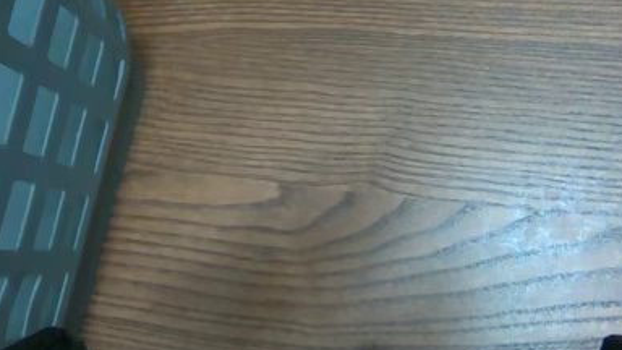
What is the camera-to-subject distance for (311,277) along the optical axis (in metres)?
0.273

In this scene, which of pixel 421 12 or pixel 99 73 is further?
pixel 421 12

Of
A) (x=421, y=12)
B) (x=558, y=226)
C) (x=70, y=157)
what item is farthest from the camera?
(x=421, y=12)

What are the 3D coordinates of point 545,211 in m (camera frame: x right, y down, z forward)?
(0.117, 0.018, 0.258)

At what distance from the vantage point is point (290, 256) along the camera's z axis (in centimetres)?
27.7

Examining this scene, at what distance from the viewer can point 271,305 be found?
10.79 inches

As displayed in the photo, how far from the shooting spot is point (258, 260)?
0.916 feet

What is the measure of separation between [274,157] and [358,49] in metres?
0.076

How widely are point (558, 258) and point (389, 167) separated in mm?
95

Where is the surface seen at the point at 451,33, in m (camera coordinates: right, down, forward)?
(0.076, -0.077, 0.282)

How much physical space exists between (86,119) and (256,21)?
4.47 inches

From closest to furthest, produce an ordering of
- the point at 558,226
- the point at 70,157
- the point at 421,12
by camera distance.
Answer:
the point at 70,157 < the point at 558,226 < the point at 421,12

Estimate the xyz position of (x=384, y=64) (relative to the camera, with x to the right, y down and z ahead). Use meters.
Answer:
(0.041, -0.061, 0.286)

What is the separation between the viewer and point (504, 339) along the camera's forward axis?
25.2cm

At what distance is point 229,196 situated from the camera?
0.288 meters

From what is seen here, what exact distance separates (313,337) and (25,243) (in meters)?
0.139

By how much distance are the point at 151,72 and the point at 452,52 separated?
0.171 metres

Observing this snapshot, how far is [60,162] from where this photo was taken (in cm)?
22.4

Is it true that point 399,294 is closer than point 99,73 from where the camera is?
No

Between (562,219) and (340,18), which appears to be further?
(340,18)

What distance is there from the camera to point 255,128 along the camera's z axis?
29.2cm

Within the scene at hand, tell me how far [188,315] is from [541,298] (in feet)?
0.590

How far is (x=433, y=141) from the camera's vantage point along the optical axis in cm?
27.4
